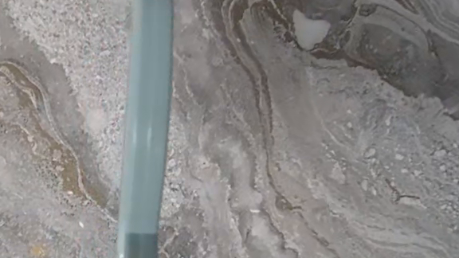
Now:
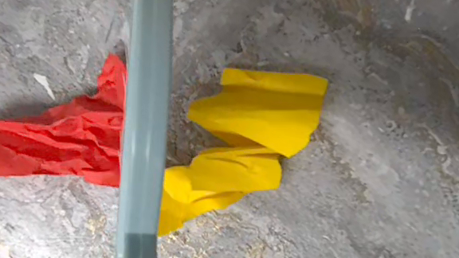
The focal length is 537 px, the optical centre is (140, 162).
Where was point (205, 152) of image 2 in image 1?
out of view
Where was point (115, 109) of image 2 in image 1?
out of view
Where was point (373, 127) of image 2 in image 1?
out of view
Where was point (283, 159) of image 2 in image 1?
out of view
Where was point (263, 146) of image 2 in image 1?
out of view
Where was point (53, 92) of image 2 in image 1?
out of view
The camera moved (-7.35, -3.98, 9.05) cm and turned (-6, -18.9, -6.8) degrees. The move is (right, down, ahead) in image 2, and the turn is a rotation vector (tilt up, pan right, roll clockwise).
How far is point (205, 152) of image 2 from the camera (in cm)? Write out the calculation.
Same point in image 1: out of view, so can't triangulate
Depth by eye ~ 22.4 cm
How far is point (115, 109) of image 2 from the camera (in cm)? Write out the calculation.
Same point in image 1: out of view, so can't triangulate
Depth by eye ~ 23.8 cm
